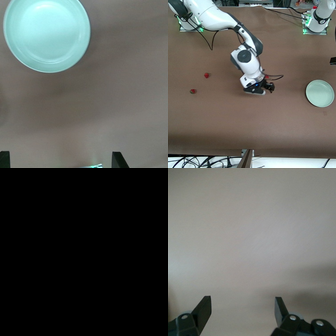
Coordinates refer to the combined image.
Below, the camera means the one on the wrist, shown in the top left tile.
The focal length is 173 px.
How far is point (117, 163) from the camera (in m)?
0.131
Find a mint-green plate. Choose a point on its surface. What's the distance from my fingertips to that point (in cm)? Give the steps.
Where the fingertips would meet: at (61, 155), depth ≈ 16.4 cm
Mint-green plate: at (46, 28), depth ≈ 41.6 cm
Forward = object depth - fingertip depth = 41.6 - 16.4 = 25.2 cm
Right of the fingertips ≈ -5.3 cm
Down from the fingertips ≈ -21.2 cm
Straight-line distance = √(forward² + right² + down²) = √(25.2² + (-5.3)² + (-21.2)²) = 33.4 cm
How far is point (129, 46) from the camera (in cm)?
45.0
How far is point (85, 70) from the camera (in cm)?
47.5
